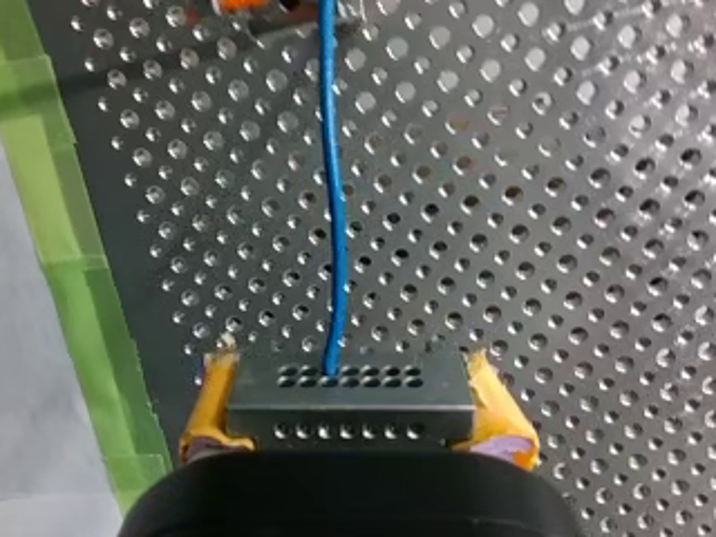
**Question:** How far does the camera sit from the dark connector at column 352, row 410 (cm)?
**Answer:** 11.0 centimetres

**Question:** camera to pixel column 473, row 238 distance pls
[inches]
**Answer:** 13.6 inches

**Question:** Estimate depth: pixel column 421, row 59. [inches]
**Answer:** 12.6 inches

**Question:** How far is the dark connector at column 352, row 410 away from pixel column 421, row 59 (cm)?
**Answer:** 24.5 centimetres

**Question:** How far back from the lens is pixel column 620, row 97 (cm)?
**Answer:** 31.4 centimetres

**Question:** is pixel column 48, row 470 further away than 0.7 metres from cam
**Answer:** no

